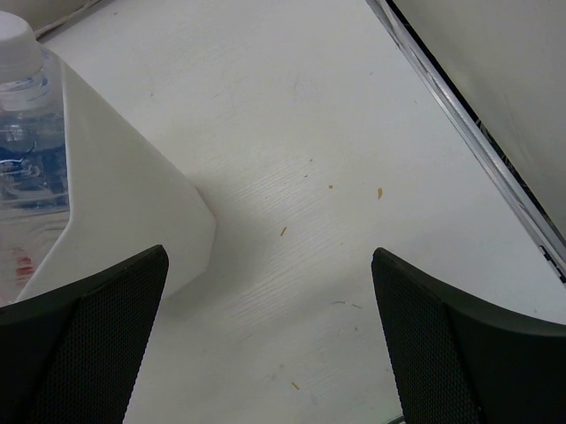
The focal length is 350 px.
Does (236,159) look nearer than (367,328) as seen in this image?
No

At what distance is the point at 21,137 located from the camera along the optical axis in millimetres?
265

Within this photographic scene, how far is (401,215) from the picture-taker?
0.420 m

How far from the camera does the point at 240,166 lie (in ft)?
1.510

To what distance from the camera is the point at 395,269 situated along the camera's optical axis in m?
0.120

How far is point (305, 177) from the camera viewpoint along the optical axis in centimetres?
44.5

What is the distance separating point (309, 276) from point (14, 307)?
0.359 metres

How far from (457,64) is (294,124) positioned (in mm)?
217

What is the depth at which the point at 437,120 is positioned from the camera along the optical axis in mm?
431

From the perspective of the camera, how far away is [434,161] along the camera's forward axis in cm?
42.4

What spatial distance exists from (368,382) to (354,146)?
0.286m

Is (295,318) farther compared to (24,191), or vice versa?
(295,318)

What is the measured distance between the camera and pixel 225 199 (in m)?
0.456

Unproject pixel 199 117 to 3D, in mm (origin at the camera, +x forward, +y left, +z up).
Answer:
(480, 116, 139)

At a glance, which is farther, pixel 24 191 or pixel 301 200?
pixel 301 200

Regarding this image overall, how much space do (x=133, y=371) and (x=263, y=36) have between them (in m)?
0.478

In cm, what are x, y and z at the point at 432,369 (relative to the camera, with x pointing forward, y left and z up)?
(9.0, -3.9, -4.0)

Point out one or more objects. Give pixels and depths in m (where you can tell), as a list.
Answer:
- bin wall (115, 194)
- metal rail (478, 150): 0.429 m
- blue-labelled bottle (22, 115)
